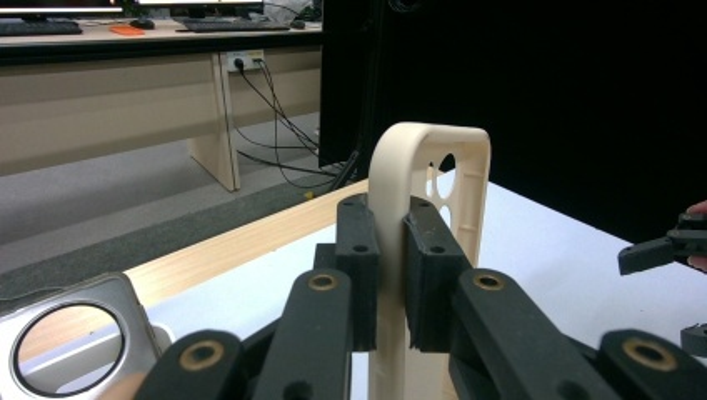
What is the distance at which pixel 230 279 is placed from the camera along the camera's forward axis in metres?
0.409

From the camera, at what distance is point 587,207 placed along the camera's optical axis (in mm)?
1010

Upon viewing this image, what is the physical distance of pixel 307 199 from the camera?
1.841 m

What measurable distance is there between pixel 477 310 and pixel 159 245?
1.632m

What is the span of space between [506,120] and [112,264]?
4.910ft

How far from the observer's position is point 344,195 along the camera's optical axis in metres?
0.616

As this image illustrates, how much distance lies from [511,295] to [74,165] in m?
2.531

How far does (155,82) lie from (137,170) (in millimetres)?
797

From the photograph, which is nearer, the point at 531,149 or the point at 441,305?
the point at 441,305

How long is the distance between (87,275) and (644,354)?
5.356 feet

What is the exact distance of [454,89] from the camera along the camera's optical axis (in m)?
1.221

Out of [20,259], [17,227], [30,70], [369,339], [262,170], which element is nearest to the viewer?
[369,339]

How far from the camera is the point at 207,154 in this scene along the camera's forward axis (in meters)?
1.922

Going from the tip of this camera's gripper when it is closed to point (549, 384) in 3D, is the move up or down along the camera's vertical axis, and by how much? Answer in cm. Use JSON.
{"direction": "down", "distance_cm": 1.7}

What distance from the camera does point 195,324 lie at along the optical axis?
353mm

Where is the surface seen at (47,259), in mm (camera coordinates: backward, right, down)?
(-1380, -1175, 226)

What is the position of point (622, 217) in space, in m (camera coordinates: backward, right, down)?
(-0.951, 0.715, 0.045)

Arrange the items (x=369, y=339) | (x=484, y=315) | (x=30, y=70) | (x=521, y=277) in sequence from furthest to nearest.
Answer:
(x=30, y=70), (x=521, y=277), (x=369, y=339), (x=484, y=315)

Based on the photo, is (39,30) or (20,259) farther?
(20,259)

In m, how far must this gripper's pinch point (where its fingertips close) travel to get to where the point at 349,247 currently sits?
0.035

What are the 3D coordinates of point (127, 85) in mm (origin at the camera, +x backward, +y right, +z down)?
(-1349, -847, -431)

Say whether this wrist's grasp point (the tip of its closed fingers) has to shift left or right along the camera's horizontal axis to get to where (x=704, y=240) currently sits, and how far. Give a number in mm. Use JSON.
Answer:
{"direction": "right", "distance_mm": 258}

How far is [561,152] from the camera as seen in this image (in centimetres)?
101.9

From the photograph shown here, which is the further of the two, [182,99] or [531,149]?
[182,99]

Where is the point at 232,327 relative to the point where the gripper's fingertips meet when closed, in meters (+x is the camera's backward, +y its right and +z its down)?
(-0.240, -0.127, 0.117)

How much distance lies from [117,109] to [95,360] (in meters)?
1.430

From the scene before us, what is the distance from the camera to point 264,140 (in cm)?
241.3
